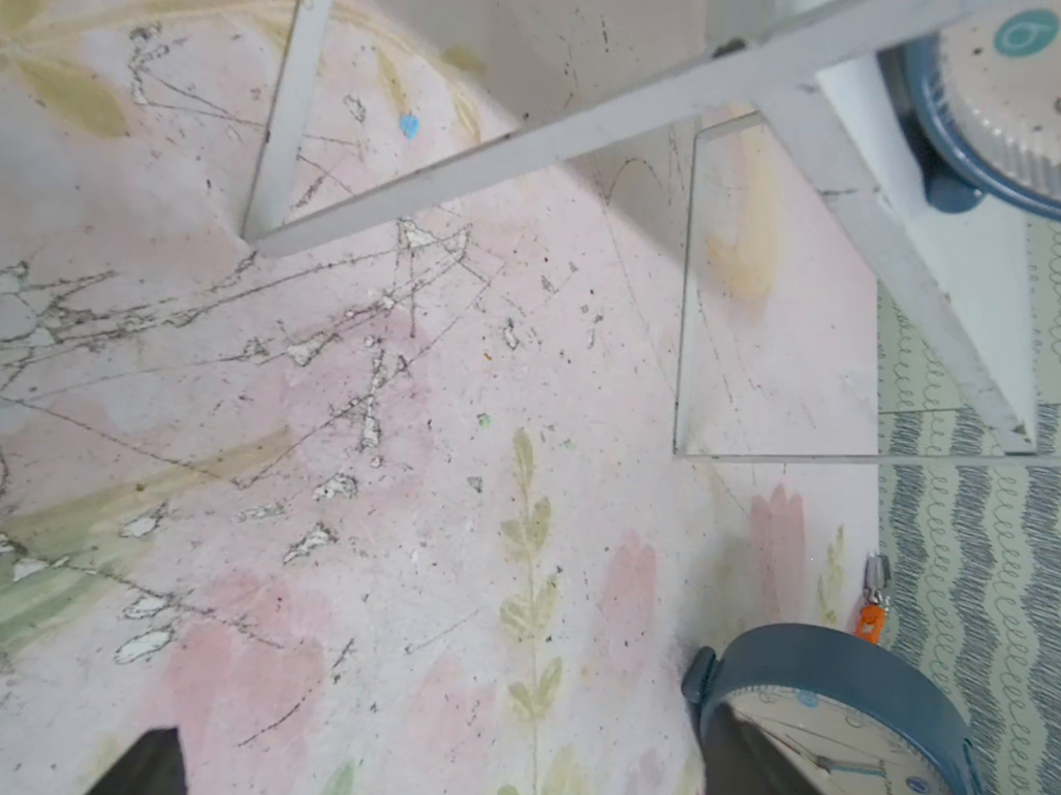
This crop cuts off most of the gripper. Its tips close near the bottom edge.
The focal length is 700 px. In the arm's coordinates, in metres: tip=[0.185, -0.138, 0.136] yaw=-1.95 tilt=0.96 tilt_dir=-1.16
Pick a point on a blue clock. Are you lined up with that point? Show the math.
Blue clock: pixel (851, 713)
Spot straight below the gripper: (110, 632)
Offset right in the image ≈ 0.304 m
Offset up in the image ≈ -0.064 m
Image right, in the arm's axes = (cos(yaw), sin(yaw)) = (cos(-1.95), sin(-1.95)) = (-0.370, -0.929)
Image up, in the arm's axes = (-sin(yaw), cos(yaw)) = (0.929, -0.370)
Move = offset right · image right + offset up · image up = 0.304 · (-0.370, -0.929) + (-0.064) · (0.929, -0.370) = (-0.172, -0.259) m
Goal = tip + move = (0.185, -0.138) + (-0.172, -0.259) = (0.013, -0.397) m
Distance to move = √((-0.172)² + (-0.259)²) = 0.311 m
Lined up (within 0.02 m)? 0.311 ≥ 0.02, so no
